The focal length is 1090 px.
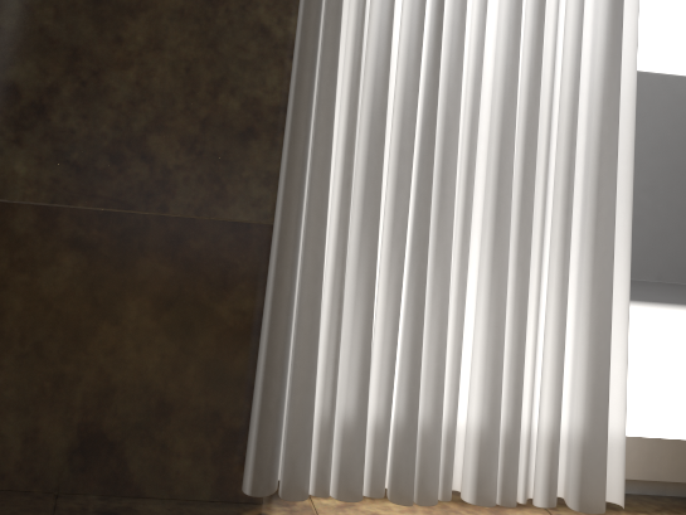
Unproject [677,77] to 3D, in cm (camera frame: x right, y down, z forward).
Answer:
(132, -70, 434)

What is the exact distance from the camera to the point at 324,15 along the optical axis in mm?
1432

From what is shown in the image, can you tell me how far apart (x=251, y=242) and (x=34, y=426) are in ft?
1.17

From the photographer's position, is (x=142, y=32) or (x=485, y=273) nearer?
(x=142, y=32)

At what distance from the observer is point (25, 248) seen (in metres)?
1.45

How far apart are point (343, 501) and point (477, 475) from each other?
19cm

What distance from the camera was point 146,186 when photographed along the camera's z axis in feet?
4.81

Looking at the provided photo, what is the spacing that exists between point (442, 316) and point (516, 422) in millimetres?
169

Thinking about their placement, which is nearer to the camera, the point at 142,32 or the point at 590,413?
the point at 142,32

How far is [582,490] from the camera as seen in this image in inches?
61.8

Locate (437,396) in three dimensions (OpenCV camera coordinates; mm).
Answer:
(120, 170, 1527)

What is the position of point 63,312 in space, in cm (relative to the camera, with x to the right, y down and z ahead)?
(-36, 7, 147)

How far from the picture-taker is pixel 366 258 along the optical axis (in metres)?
1.48

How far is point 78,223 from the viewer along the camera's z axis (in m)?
1.46

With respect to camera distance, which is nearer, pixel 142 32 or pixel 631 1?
pixel 142 32

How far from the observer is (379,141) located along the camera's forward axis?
1461 millimetres

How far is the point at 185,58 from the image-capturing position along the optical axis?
145cm

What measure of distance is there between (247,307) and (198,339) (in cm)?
8

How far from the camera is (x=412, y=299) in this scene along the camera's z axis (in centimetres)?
150

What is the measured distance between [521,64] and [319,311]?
43 cm

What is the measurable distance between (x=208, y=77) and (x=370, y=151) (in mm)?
239
